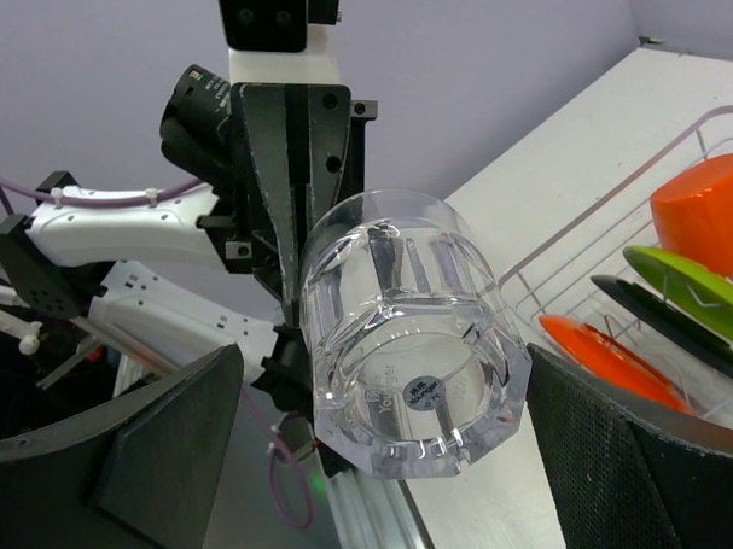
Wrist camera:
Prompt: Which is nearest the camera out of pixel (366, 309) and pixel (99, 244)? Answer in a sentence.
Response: Pixel (366, 309) is in front.

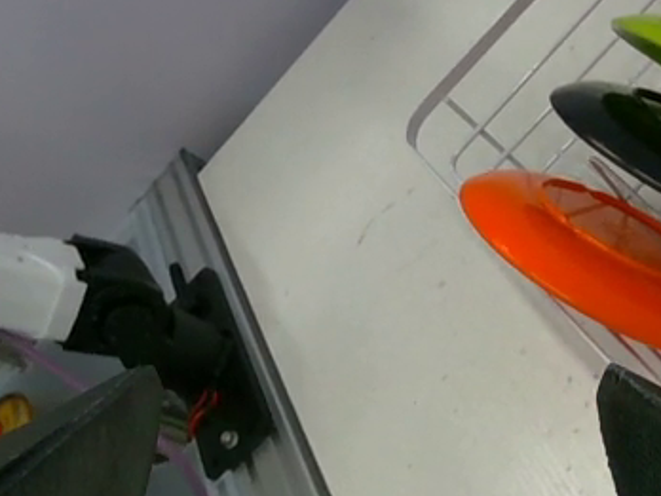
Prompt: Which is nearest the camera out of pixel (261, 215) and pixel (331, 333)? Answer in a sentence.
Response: Pixel (331, 333) is in front.

